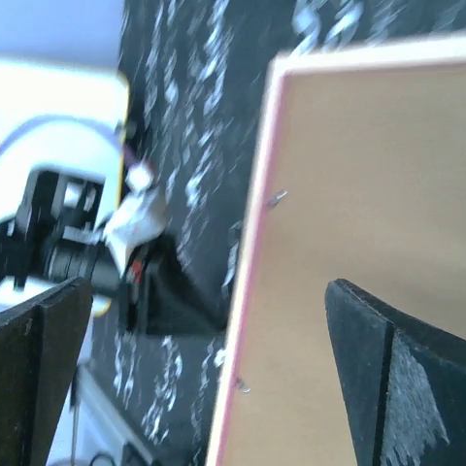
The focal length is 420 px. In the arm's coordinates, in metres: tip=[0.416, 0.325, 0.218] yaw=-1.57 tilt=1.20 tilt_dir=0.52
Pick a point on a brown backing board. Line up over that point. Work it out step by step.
Brown backing board: at (459, 204)
Going straight down, the gripper lands at: (453, 275)
Offset right in the image ~ 0.006 m
Offset up in the image ~ 0.046 m
Image right, in the arm's axes = (cos(yaw), sin(yaw)) = (cos(-1.57), sin(-1.57)) = (0.001, -1.000)
Image up, in the arm's axes = (-sin(yaw), cos(yaw)) = (1.000, 0.001)
Move = offset right * image right + offset up * image up = 0.006 * (0.001, -1.000) + 0.046 * (1.000, 0.001) = (0.046, -0.006) m
Target = tip + move = (0.416, 0.325) + (0.046, -0.006) = (0.462, 0.319) m
Distance to move = sqrt(0.046**2 + (-0.006)**2) = 0.046 m
Lined up before the move (within 0.02 m)? 0.046 >= 0.02, so no
